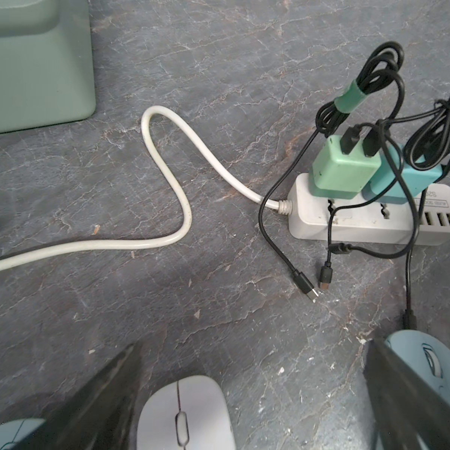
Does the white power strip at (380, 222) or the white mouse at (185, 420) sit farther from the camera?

the white power strip

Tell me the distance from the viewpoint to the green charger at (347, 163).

approx. 180 millimetres

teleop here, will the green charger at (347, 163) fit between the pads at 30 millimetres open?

no

